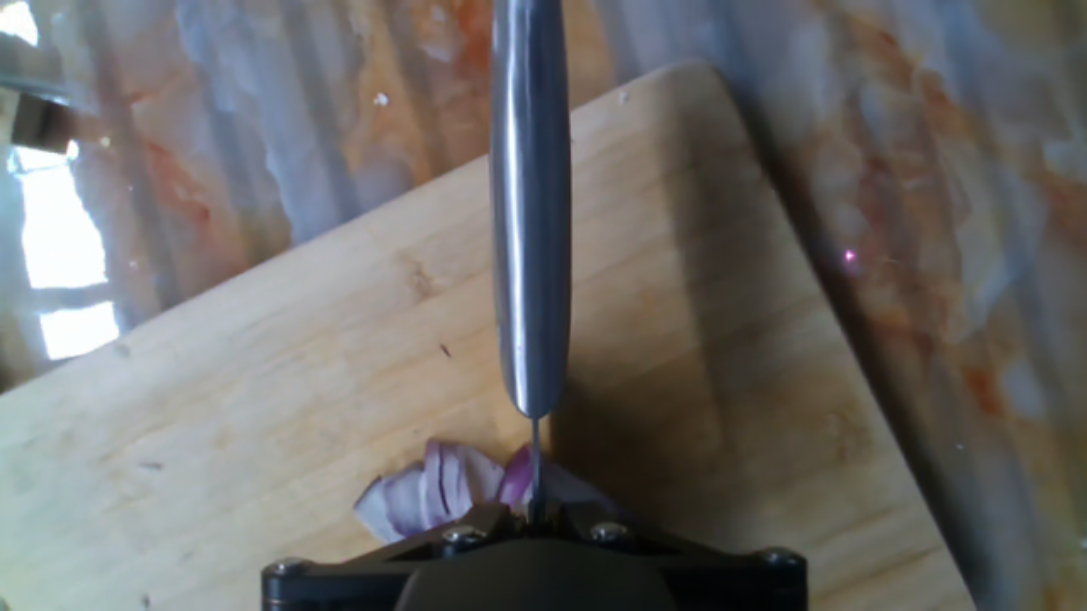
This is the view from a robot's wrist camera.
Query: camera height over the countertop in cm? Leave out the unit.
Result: 30.0
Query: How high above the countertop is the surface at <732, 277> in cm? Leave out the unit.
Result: 1.7
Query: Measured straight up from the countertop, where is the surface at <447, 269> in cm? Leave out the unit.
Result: 1.9
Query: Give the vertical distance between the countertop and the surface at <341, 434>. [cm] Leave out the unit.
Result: 1.9
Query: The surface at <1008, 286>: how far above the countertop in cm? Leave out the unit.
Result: 0.0
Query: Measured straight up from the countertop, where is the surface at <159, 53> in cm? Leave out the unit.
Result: 0.0
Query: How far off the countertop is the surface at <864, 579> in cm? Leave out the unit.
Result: 1.6
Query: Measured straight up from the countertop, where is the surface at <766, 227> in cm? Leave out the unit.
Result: 1.8
